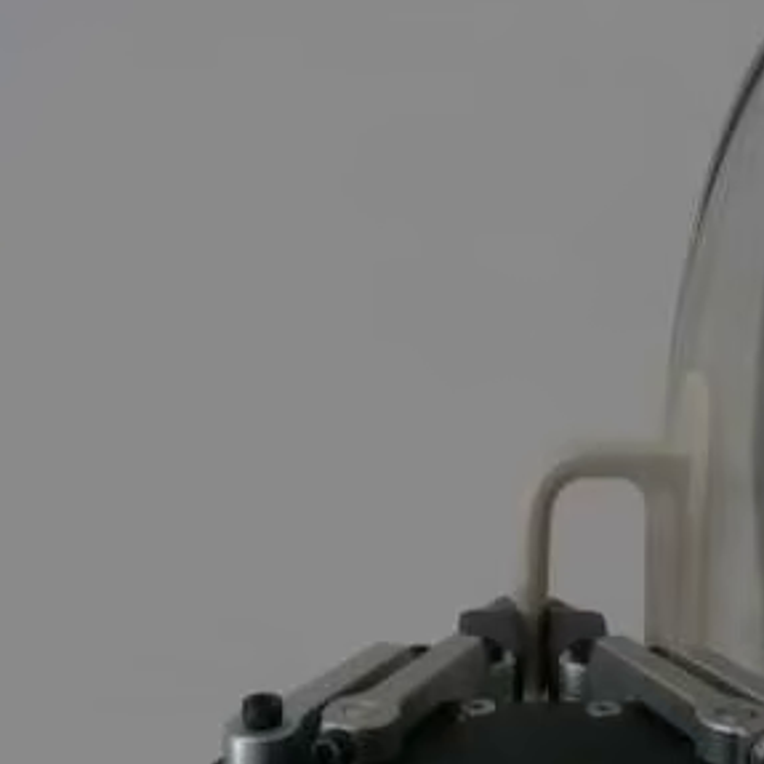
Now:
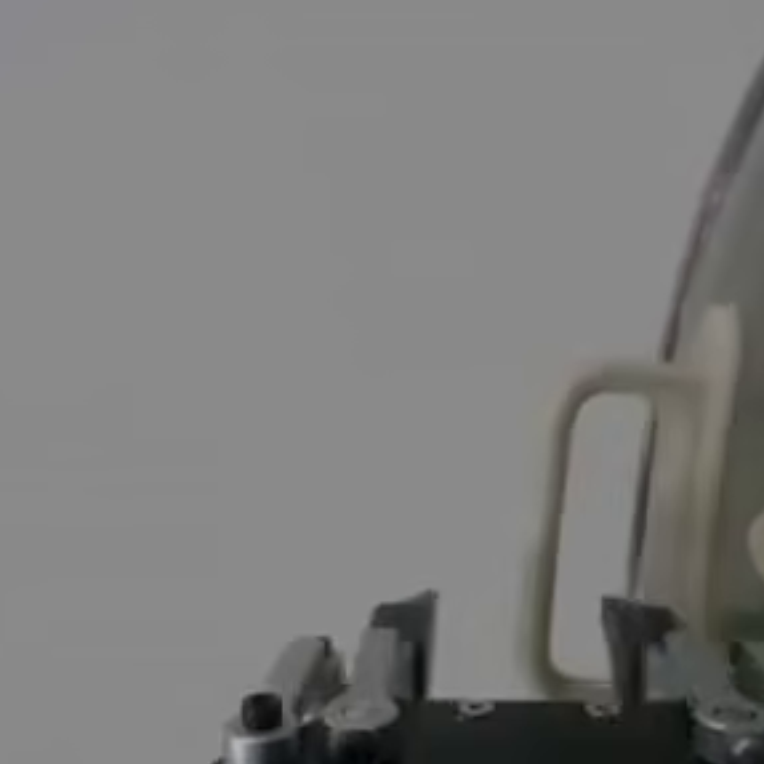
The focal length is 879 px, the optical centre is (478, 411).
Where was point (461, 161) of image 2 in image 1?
[519, 165]
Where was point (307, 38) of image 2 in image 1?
[348, 71]
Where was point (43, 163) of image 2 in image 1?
[112, 238]
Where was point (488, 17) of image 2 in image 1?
[523, 18]
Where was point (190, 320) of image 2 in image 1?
[275, 368]
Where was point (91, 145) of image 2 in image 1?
[155, 212]
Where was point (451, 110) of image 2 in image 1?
[501, 117]
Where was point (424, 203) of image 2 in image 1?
[489, 214]
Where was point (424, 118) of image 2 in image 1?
[475, 129]
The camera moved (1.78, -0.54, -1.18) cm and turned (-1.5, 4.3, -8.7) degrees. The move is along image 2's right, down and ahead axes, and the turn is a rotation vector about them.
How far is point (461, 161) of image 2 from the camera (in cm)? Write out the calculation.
In image 1: (519, 165)
Lens distortion: small
With the camera's turn undone = (519, 165) rotated by (1.5, -4.3, 8.7) degrees = (492, 145)
Parallax in x = 492 - 461 = 31 px
Pixels from centre = 492 - 478 = 14 px
Depth = (focal length × move right - pixels from centre × move ahead) / parallax = (879 × 1.78 - 14 × (-1.18)) / 31 = (1564.62 - (-16.52)) / 31 = 1581.14 / 31 = 51.0 cm
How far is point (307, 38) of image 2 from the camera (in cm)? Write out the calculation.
In image 1: (348, 71)
Lens distortion: small
With the camera's turn undone = (348, 71) rotated by (1.5, -4.3, 8.7) degrees = (334, 19)
Parallax in x = 334 - 307 = 27 px
Pixels from centre = 334 - 478 = -144 px
Depth = (focal length × move right - pixels from centre × move ahead) / parallax = (879 × 1.78 - (-144) × (-1.18)) / 27 = (1564.62 - 169.92) / 27 = 1394.7 / 27 = 51.7 cm
